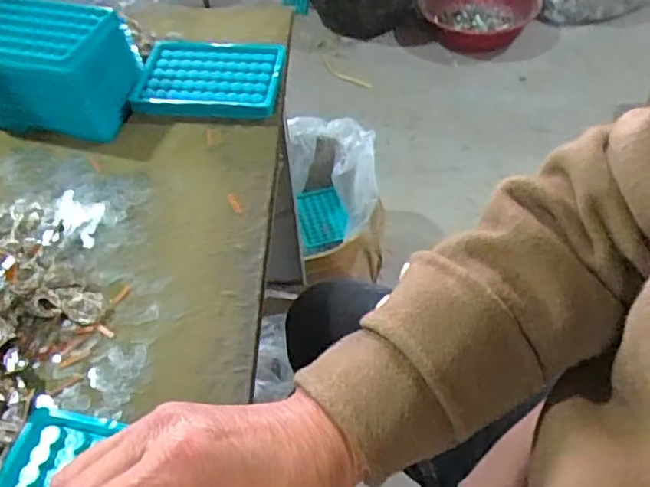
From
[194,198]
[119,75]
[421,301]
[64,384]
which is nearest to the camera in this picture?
[421,301]

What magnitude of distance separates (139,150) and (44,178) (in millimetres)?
82

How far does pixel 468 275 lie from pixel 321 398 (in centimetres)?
9.3

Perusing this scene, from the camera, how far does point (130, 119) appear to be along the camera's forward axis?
0.543 m

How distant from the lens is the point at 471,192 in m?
1.460

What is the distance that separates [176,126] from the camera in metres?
0.539

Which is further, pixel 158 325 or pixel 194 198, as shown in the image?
pixel 194 198

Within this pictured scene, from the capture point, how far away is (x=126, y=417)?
36.6cm

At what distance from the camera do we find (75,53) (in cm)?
48.8

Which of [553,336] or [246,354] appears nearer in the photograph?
[553,336]

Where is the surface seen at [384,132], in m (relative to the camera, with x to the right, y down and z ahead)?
(0.152, -0.285, 1.529)

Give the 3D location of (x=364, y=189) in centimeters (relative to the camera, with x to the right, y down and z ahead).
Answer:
(7.1, -9.7, 107.3)

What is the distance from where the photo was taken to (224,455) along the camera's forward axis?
225 millimetres

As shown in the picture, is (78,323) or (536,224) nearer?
(536,224)

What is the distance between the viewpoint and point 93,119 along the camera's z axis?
517 mm

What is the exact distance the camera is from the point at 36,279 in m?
0.415

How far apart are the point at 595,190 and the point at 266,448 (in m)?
0.196

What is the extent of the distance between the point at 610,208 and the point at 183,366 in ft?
0.885

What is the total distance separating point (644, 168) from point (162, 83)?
427 millimetres

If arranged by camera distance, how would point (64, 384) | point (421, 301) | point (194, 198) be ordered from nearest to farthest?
point (421, 301) < point (64, 384) < point (194, 198)

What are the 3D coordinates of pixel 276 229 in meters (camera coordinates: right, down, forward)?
(-0.066, -0.019, 0.811)

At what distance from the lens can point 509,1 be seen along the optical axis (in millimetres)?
1819

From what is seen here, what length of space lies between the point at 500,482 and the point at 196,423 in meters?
0.215
